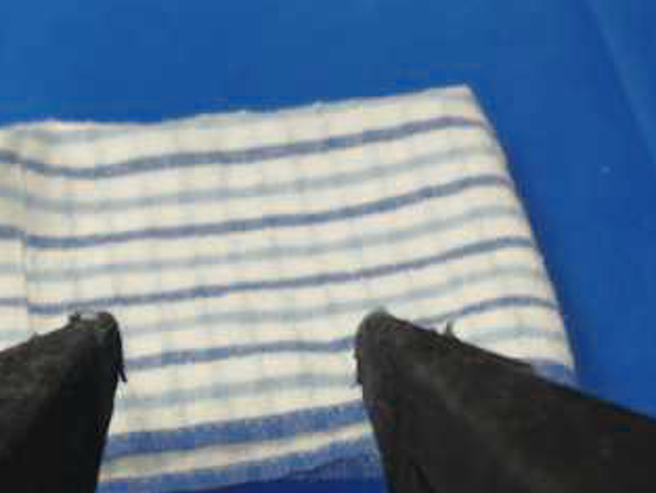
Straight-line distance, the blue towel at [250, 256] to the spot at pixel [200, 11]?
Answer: About 5.2 in.
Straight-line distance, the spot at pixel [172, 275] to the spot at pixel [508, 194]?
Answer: About 4.6 in.
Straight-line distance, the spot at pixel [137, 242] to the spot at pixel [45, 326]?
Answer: About 1.8 in.
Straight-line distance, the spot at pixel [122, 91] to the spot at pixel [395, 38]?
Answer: About 4.3 in.
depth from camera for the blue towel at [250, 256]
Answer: About 17.3 in.
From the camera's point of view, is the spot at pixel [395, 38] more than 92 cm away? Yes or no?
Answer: No.
